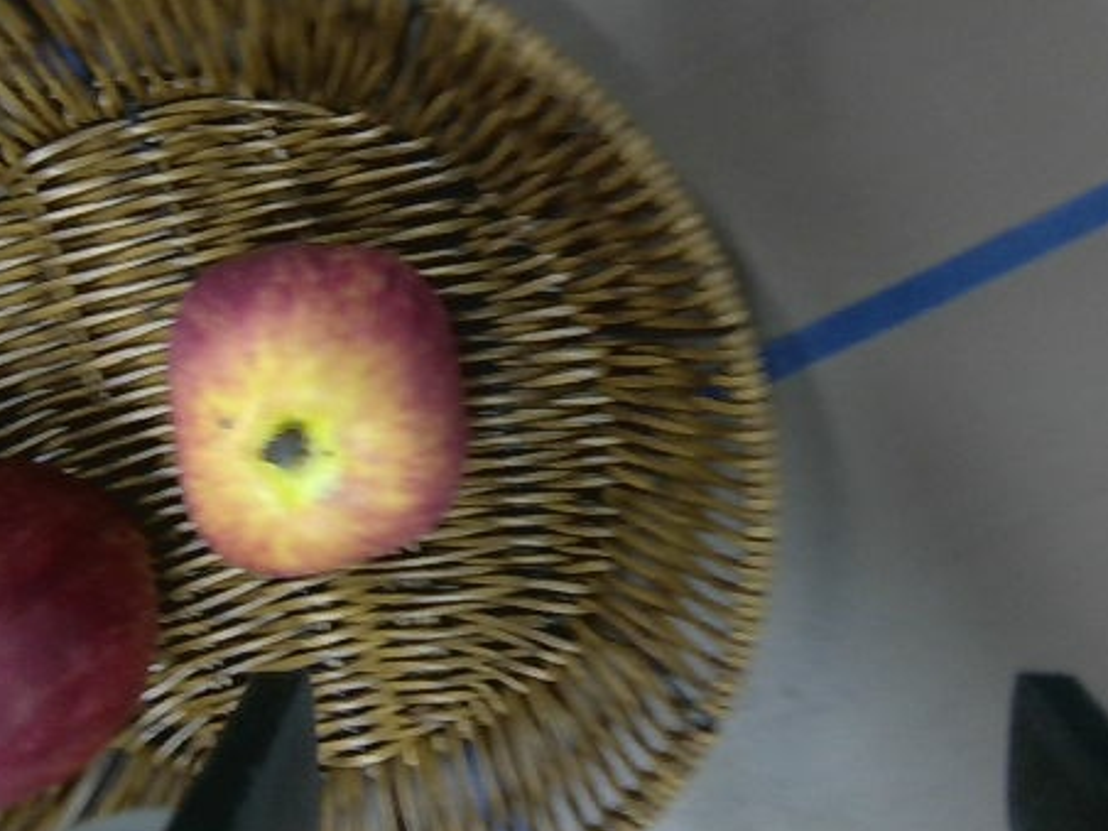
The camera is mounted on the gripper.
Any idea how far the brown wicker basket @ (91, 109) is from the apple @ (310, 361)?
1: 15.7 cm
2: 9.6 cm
2: 9.6 cm

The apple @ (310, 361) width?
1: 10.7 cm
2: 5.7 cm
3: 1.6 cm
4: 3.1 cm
2: 5.7 cm

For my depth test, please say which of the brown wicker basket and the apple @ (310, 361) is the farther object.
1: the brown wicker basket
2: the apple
1: the brown wicker basket

